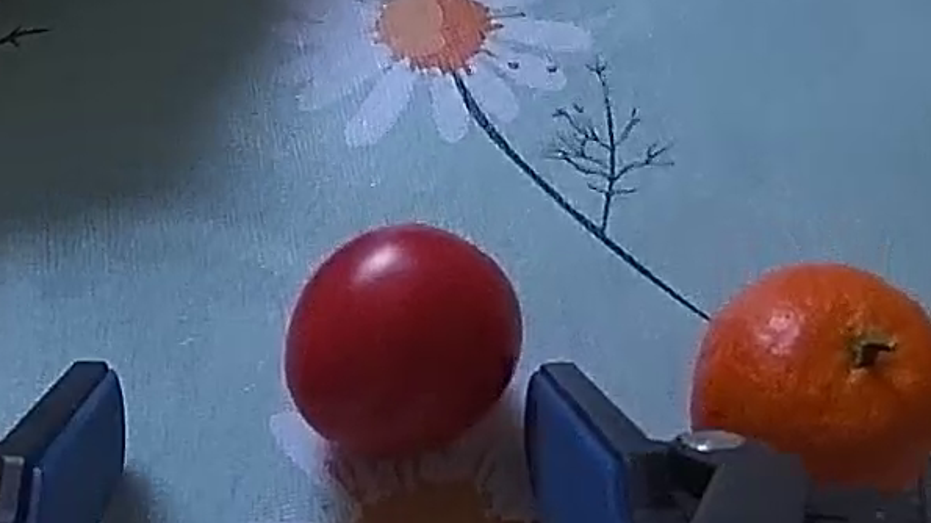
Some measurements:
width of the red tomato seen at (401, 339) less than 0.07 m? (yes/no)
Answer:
yes
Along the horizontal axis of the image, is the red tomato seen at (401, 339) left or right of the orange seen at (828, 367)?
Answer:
left
